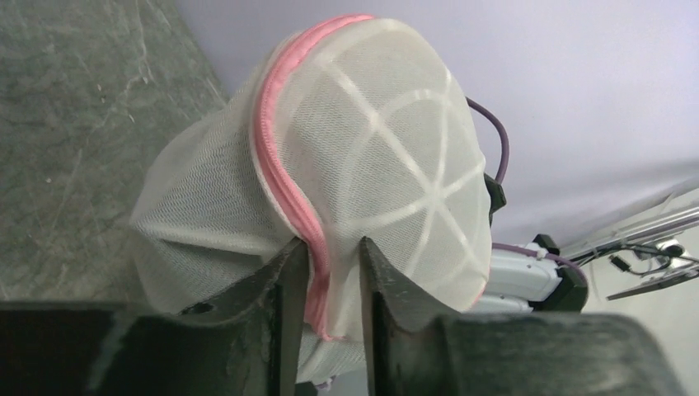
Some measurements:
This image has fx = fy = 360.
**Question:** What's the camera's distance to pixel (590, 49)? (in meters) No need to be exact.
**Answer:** About 0.59 m.

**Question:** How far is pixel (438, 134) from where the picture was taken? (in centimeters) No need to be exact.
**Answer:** About 16 cm.

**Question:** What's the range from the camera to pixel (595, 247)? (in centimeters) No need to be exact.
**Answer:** About 70 cm.

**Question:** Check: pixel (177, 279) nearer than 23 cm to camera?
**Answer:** Yep.

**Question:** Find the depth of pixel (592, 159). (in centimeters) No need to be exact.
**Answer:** About 67 cm.

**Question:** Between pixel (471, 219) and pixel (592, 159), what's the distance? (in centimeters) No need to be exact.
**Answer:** About 63 cm.

